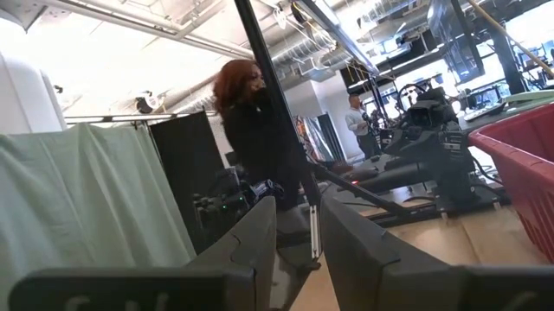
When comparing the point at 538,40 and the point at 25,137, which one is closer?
the point at 25,137

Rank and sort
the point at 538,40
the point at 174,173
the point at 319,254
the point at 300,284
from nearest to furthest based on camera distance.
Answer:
1. the point at 300,284
2. the point at 319,254
3. the point at 174,173
4. the point at 538,40

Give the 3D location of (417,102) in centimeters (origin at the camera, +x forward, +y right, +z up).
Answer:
(60.8, 31.0, 12.0)

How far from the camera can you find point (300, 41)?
5.225 meters

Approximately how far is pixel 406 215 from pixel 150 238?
6.678 feet

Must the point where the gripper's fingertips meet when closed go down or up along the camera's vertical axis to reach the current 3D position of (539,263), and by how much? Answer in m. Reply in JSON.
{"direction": "down", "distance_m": 0.140}

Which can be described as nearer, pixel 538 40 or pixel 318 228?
pixel 318 228

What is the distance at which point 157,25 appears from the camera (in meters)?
3.483

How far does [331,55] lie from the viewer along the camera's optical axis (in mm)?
5766

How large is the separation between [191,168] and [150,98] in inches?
141.02

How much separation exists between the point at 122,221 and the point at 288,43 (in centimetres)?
436.6

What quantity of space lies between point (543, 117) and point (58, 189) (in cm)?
221.6

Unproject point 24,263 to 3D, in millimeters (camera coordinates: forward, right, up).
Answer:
(1444, -1300, -555)

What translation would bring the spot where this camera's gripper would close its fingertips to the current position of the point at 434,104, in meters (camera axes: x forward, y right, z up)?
(0.483, 0.328, 0.131)

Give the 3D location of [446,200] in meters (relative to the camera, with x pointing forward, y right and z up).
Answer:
(0.690, 0.423, -0.108)

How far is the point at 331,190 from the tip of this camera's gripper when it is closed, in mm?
794

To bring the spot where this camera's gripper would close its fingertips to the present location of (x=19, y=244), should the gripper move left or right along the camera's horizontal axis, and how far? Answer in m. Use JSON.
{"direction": "left", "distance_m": 1.343}

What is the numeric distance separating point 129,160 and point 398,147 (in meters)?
2.271

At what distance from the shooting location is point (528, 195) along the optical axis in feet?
1.164

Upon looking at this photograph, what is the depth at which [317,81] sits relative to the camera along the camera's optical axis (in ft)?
19.536

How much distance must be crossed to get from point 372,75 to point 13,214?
5.751m

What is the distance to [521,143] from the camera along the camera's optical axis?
1.544 feet

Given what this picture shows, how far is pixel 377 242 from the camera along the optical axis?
6.9cm

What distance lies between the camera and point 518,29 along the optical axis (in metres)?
3.589

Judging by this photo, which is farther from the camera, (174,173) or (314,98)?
(314,98)

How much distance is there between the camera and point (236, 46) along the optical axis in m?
4.825

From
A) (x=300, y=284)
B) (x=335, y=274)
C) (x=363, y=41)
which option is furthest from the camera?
(x=363, y=41)
